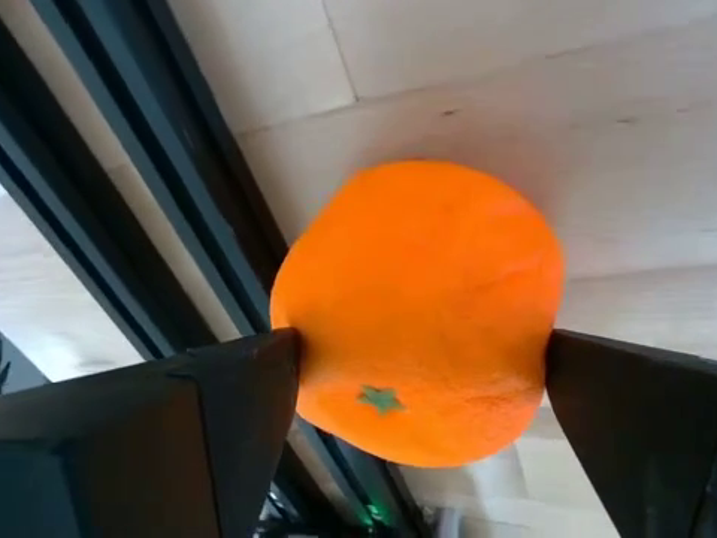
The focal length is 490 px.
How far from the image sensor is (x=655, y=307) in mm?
132

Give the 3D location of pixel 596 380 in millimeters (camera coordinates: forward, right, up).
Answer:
(90, 46, -21)

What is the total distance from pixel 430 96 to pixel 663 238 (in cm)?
6.9

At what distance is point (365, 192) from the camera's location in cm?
11.5

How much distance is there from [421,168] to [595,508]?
0.17m

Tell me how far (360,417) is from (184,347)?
11.2 centimetres

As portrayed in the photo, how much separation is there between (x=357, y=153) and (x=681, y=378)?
0.304 feet

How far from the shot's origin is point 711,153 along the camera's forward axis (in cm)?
10.4

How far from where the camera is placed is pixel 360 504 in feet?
0.77

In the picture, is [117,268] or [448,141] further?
[117,268]

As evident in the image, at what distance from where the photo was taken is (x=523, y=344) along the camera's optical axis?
0.10 metres

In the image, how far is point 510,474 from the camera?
19.9 centimetres

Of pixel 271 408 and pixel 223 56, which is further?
pixel 223 56

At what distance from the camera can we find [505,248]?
105 millimetres

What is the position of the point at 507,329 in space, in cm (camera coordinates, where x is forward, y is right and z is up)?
(10.4, 3.2, -1.3)

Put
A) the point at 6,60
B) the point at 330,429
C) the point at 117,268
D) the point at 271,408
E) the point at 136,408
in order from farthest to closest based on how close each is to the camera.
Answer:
1. the point at 117,268
2. the point at 6,60
3. the point at 330,429
4. the point at 271,408
5. the point at 136,408

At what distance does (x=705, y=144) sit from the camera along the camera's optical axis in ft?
0.34

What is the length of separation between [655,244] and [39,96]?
18.1cm

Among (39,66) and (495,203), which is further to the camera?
(39,66)

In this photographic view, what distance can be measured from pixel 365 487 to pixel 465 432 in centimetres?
13.6

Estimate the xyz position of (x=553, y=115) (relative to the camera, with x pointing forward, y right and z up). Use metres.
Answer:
(0.111, 0.046, 0.036)

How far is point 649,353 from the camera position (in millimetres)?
80

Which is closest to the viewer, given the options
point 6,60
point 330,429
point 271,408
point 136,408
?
point 136,408
